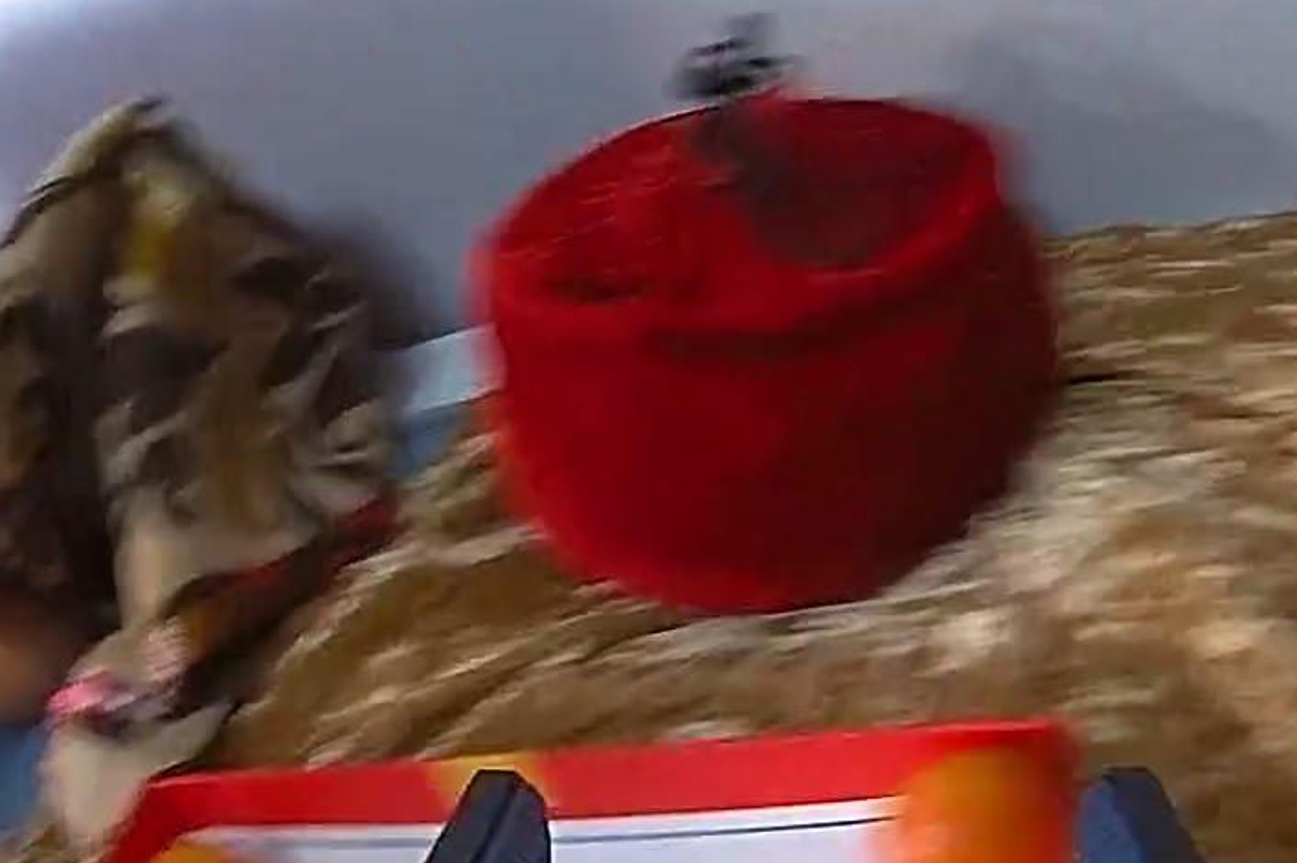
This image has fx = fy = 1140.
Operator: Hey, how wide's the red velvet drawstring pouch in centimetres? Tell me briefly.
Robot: Probably around 16 cm.
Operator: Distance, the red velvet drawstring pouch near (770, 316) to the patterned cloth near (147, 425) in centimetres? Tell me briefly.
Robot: roughly 21 cm
